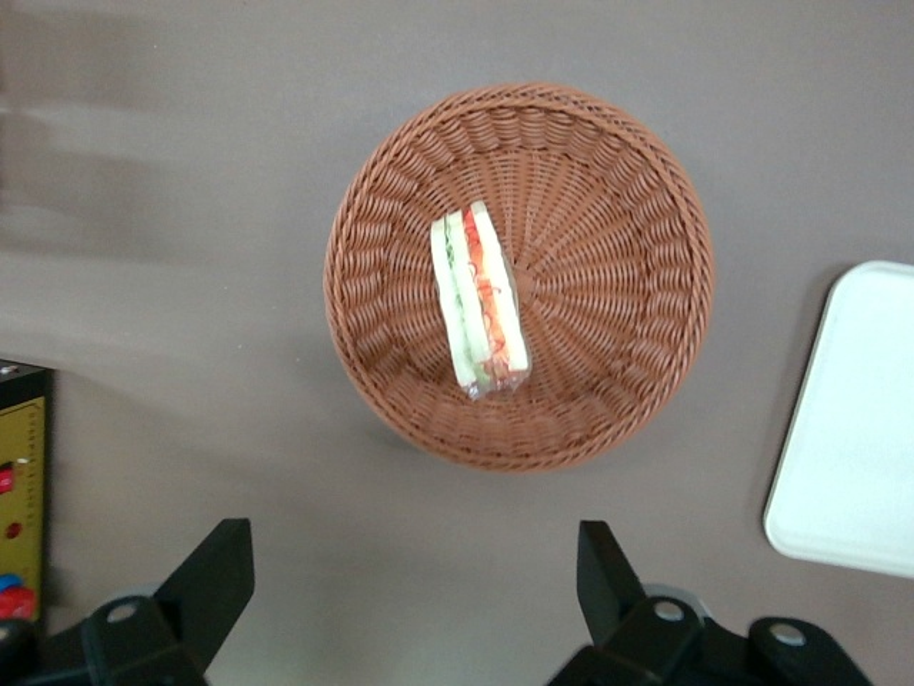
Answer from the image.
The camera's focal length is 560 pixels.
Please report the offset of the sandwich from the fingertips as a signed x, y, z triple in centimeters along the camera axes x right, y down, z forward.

(2.6, -8.6, 21.2)

